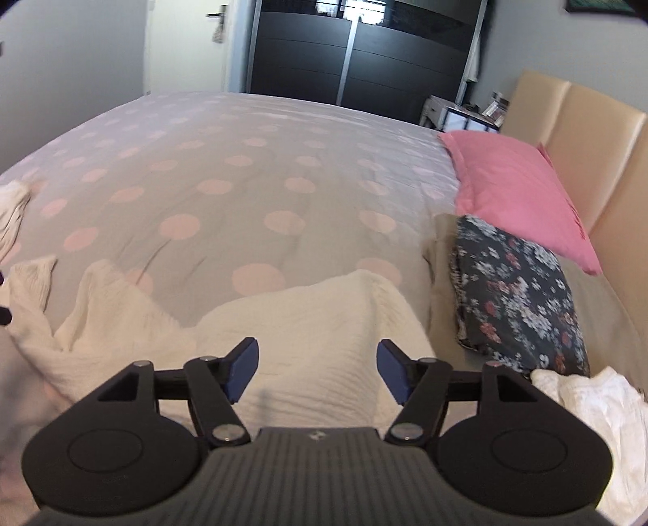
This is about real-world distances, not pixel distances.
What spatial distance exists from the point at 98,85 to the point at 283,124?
1.888 m

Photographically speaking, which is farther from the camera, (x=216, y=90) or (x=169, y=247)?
(x=216, y=90)

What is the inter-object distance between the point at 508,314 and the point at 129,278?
49.7 cm

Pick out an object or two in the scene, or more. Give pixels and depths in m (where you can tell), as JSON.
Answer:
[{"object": "cream ribbed garment", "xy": [316, 324]}, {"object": "folded dark floral cloth", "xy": [514, 295], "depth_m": 0.344}]

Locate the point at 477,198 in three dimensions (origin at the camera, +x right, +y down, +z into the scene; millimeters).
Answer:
(398, -187, 677)

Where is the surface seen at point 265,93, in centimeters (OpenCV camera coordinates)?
(-43.8, -148.4, 218.0)

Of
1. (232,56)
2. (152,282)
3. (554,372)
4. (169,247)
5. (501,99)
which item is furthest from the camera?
(232,56)

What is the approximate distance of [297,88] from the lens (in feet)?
6.987

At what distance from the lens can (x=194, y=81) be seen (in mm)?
2078

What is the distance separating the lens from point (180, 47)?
1.868 m

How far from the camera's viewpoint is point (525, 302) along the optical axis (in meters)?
0.344

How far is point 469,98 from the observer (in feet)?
6.422

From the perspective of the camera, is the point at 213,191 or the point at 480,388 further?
the point at 213,191

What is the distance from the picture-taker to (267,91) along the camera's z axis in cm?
216.9

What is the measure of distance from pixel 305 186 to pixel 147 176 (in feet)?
1.191

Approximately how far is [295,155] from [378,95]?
1.784 m

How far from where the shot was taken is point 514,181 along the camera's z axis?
67.3cm

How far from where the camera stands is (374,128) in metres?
1.135
